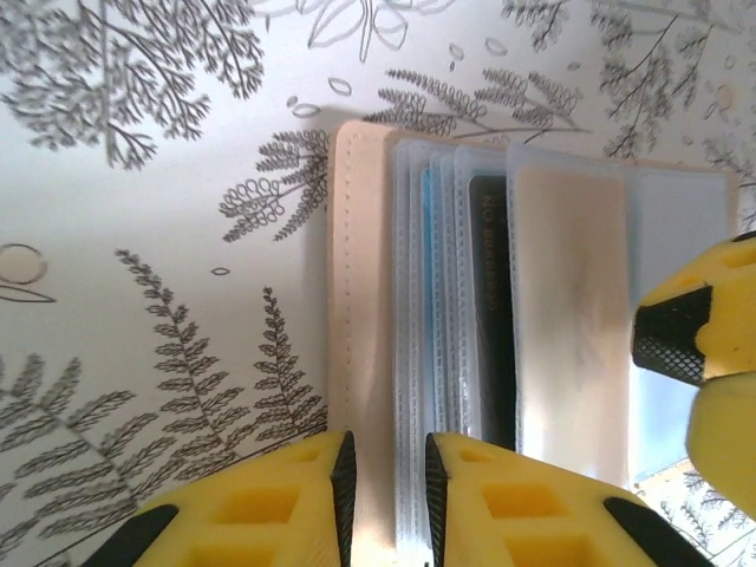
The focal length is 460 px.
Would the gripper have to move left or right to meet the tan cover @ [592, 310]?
Right.
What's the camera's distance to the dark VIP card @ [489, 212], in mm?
102 mm.
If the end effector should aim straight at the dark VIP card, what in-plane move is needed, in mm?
Right: 22 mm and up: 42 mm.
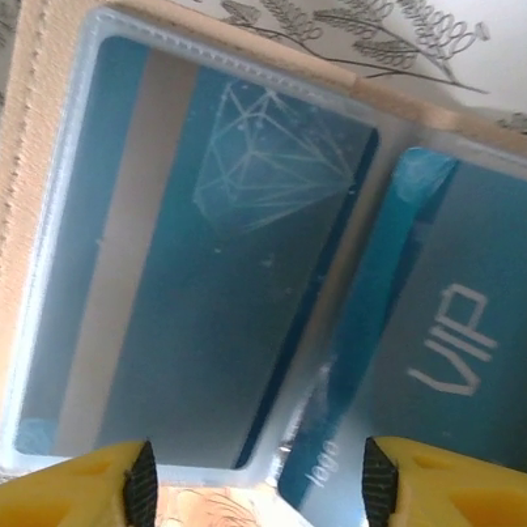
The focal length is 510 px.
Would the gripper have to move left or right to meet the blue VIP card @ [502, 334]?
Right.
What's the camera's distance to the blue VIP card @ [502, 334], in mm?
88 mm.
